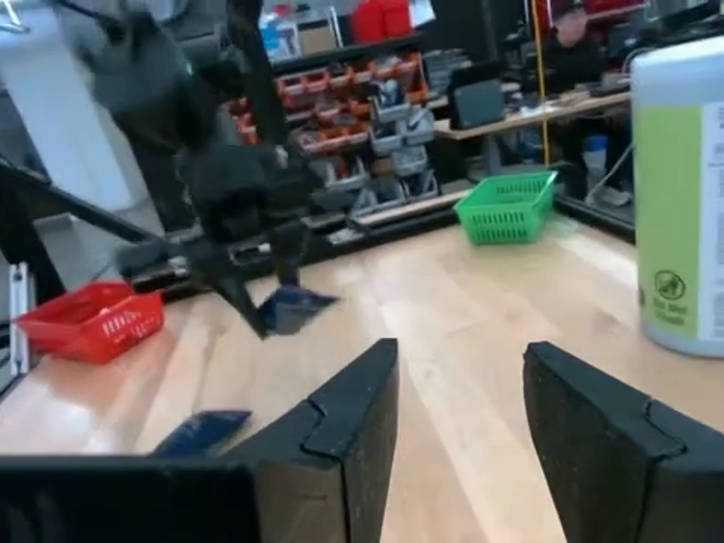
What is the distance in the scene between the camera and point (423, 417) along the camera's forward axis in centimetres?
35.9

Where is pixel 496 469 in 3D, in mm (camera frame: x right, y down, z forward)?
(84, 123, 294)

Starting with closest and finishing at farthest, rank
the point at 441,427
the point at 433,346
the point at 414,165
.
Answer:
the point at 441,427, the point at 433,346, the point at 414,165

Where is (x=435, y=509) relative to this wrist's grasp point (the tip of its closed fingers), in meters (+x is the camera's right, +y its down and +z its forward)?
(0.021, 0.119, 0.173)

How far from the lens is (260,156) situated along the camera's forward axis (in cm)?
35.1

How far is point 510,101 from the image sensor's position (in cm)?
248.7

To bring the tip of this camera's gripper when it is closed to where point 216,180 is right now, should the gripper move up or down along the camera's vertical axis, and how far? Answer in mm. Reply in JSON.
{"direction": "up", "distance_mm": 81}

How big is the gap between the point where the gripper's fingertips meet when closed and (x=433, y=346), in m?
0.345

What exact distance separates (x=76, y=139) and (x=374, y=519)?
529.0 centimetres

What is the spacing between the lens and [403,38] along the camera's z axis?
219.3 cm

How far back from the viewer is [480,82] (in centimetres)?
220.7

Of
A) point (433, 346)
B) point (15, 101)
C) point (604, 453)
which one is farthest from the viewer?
point (15, 101)

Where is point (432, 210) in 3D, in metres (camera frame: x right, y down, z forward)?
(0.118, -0.102, 0.809)

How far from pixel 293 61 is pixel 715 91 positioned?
2.155 metres

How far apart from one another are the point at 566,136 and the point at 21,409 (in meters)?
3.012

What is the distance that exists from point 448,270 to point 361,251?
0.187 m

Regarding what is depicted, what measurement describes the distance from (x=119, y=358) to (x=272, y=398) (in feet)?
0.857

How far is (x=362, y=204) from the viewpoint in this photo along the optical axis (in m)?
2.429

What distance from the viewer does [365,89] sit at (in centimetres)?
227.2

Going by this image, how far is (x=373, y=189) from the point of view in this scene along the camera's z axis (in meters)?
2.445

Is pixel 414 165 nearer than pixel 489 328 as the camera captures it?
No

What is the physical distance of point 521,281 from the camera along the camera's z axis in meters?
0.525

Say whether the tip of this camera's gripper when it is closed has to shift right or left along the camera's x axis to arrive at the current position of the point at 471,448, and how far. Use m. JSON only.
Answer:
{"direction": "right", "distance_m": 0.051}

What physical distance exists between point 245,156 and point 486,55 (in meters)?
5.082

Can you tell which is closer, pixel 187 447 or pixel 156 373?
pixel 187 447

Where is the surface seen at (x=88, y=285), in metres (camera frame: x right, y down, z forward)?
(-0.366, 0.020, 0.694)

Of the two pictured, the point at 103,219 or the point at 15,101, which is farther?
the point at 15,101
